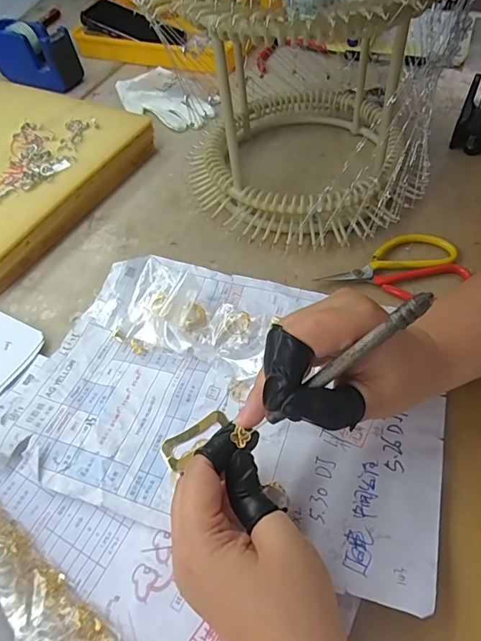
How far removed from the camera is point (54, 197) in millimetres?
426

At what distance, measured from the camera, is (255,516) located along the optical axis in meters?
0.22

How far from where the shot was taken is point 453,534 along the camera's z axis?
0.26m

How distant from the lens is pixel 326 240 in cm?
40.6

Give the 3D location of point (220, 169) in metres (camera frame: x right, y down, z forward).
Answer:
(-0.019, -0.150, 0.427)

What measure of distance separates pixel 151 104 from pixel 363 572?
57.1 centimetres

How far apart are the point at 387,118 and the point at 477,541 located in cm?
29.3

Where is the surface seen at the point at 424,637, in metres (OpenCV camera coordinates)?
(0.097, 0.166, 0.233)

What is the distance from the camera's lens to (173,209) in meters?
0.45

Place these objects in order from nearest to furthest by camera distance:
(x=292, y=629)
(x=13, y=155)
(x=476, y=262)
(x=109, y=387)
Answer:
1. (x=292, y=629)
2. (x=109, y=387)
3. (x=476, y=262)
4. (x=13, y=155)

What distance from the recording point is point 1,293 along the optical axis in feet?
1.34

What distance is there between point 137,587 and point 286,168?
15.86 inches

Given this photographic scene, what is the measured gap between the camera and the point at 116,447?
1.001 ft

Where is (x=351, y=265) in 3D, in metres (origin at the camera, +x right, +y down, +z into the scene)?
(0.100, -0.051, 0.387)

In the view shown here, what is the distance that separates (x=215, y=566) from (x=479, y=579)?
0.518 feet

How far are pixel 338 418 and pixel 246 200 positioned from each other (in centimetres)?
25.0

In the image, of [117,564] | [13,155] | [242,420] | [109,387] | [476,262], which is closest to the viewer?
[242,420]

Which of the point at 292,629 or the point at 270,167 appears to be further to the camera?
the point at 270,167

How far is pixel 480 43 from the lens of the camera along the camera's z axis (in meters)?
0.59

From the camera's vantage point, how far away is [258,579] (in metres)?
0.20

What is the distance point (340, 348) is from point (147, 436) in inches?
6.49

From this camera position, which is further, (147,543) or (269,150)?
(269,150)

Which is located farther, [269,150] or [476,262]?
[269,150]
